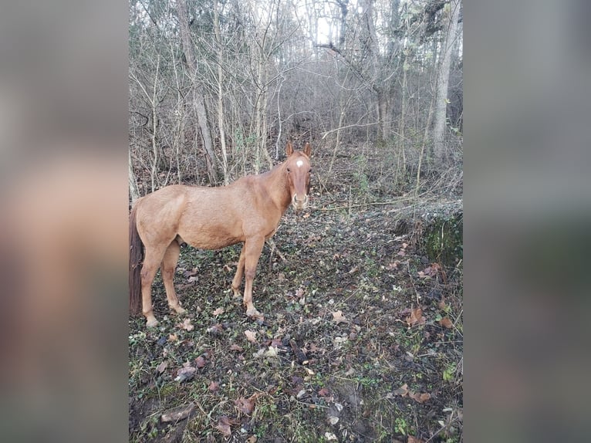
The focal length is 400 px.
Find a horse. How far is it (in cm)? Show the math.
Location: (212, 227)
Opposite edges: (129, 272), (311, 170)
Size in pixels = sqrt((311 - 129)^2 + (272 - 170)^2) = 209 px
Physical size ≈ 203.0 cm
Depth = focal length * physical size / size in pixels = 400 * 203.0 / 209 = 388.5 cm
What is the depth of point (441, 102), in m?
3.947
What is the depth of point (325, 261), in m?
4.036
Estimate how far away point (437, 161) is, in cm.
397.2
